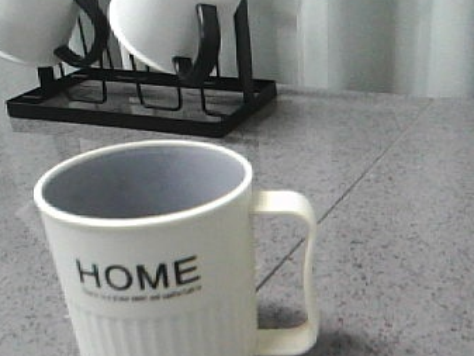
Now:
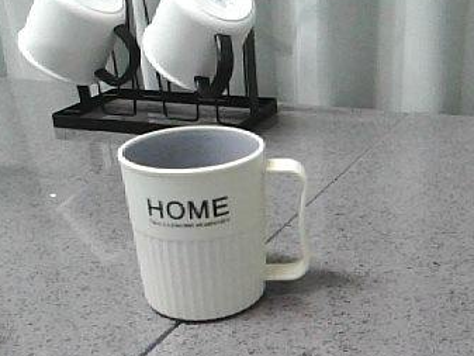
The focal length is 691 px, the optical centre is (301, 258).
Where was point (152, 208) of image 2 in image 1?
[84, 274]
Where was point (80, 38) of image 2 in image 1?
[33, 10]
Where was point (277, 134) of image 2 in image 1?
[276, 127]
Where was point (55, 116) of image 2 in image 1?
[10, 103]
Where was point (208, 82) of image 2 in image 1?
[191, 63]
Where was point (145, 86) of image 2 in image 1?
[119, 65]
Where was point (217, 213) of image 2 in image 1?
[181, 279]
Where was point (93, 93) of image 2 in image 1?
[56, 75]
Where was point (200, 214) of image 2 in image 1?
[156, 283]
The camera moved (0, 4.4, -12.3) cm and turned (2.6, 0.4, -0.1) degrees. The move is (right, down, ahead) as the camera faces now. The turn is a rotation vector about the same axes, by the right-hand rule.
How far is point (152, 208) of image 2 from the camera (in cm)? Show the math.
Same point in image 1: (84, 274)
Lens distortion: small
Corrected for the turn = (84, 274) rotated by (-2.6, -0.4, 0.1) degrees = (78, 305)
Parallax in y = 305 - 208 = 97 px
Pixels from centre = 305 - 258 = 47 px
Depth = (focal length * move down - pixels from centre * move ahead) / parallax = (691 * 4.4 - 47 * (-12.3)) / 97 = (3040.4 - (-578.1)) / 97 = 3618.5 / 97 = 37.3 cm
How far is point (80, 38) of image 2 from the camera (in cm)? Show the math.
Same point in image 1: (33, 10)
Lens distortion: small
Corrected for the turn = (33, 10) rotated by (-2.6, -0.4, 0.1) degrees = (32, 44)
Parallax in x = 32 - 80 = -48 px
Pixels from centre = 32 - 301 = -269 px
Depth = (focal length * move right - pixels from centre * move ahead) / parallax = (691 * 0 - (-269) * (-12.3)) / (-48) = (0 - 3308.7) / (-48) = -3308.7 / (-48) = 68.9 cm
